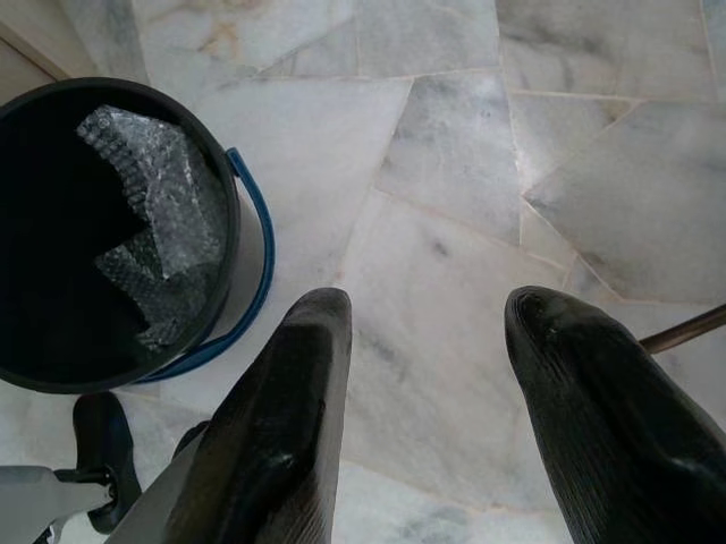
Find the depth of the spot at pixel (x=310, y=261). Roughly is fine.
Maybe 68 centimetres.
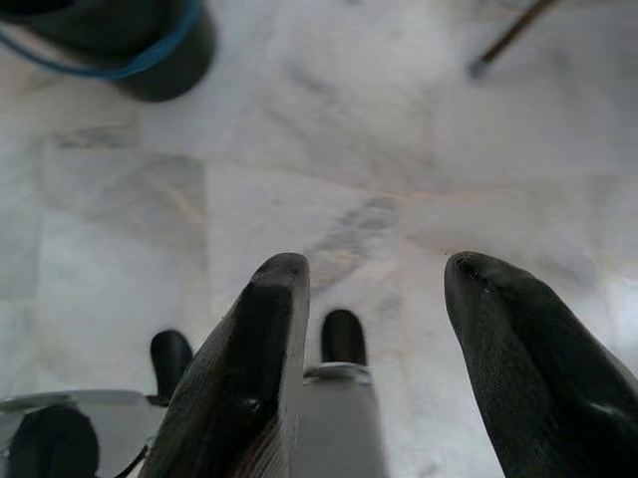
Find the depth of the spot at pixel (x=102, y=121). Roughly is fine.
Maybe 81 centimetres.
